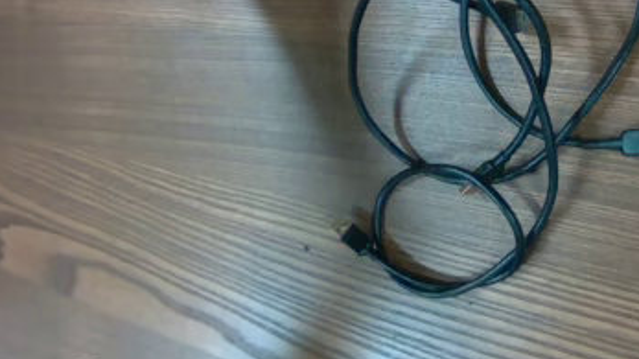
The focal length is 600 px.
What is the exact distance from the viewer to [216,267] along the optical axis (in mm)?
513

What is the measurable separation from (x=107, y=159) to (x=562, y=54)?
415mm

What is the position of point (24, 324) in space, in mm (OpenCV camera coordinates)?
(-308, 155, 680)

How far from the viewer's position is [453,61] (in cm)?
37.6

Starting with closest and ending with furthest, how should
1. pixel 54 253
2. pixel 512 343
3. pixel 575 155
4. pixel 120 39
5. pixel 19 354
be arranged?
pixel 575 155, pixel 512 343, pixel 120 39, pixel 54 253, pixel 19 354

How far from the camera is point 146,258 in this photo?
56.1 centimetres

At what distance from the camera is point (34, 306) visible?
666mm

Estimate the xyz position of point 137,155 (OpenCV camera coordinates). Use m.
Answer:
(-0.157, -0.021, 0.554)

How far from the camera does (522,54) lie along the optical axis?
0.32m

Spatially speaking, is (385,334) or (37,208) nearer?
(385,334)

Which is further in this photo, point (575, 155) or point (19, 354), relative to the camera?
point (19, 354)

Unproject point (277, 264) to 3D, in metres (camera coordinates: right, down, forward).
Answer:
(-0.031, 0.066, 0.475)

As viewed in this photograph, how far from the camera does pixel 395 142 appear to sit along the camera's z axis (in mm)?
406

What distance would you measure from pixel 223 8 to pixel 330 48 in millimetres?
105

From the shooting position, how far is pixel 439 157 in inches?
15.29

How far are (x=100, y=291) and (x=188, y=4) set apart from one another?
11.30 inches

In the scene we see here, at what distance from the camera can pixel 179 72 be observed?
1.690 ft

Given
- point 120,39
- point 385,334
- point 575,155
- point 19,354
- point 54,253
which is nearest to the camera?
point 575,155

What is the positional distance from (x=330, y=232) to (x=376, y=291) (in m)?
0.06

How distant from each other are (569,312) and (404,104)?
17.1 centimetres

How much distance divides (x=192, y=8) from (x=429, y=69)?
0.713 ft

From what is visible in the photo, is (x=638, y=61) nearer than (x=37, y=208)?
Yes

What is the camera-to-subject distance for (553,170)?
32.8 centimetres
